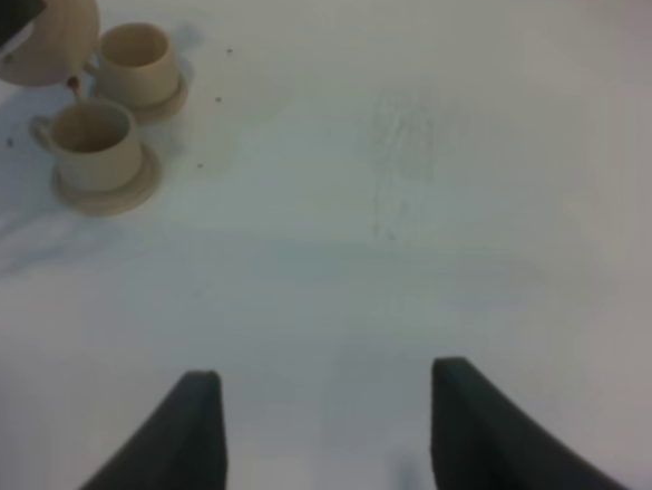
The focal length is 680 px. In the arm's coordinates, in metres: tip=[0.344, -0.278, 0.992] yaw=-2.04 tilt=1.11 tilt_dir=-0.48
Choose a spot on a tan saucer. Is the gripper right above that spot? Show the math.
Tan saucer: pixel (96, 204)
Spot straight below the gripper: below the picture
Offset right in the picture ~ -0.122 m
Offset up in the picture ~ 0.258 m
Picture right, in the arm's axes = (cos(yaw), sin(yaw)) = (cos(-2.04), sin(-2.04)) = (-0.452, -0.892)
Picture up, in the arm's axes = (-sin(yaw), cos(yaw)) = (0.892, -0.452)
Move = offset right * picture right + offset up * picture up = -0.122 * (-0.452, -0.892) + 0.258 * (0.892, -0.452) = (0.285, -0.008) m
Goal = tip + move = (0.344, -0.278) + (0.285, -0.008) = (0.629, -0.286) m
Length of the move = sqrt(0.285**2 + (-0.008)**2) = 0.285 m
Lined up (within 0.02 m)? 0.285 >= 0.02, so no
